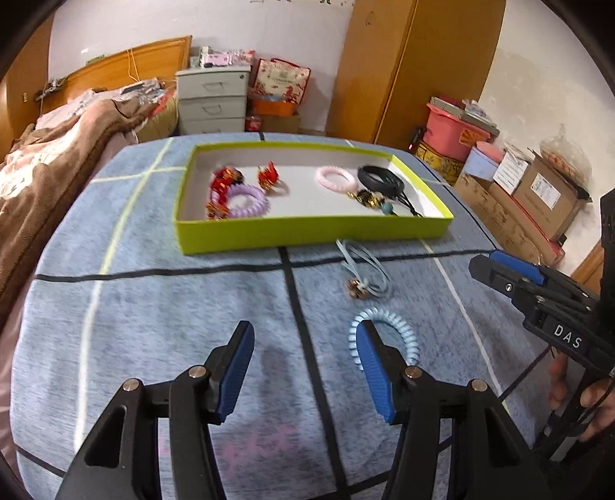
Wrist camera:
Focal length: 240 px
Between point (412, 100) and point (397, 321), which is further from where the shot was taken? Point (412, 100).
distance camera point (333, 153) Around 288mm.
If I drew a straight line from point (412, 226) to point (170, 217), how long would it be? Around 232mm.
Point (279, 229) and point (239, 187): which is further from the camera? Point (239, 187).
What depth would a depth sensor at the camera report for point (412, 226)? Around 212mm.
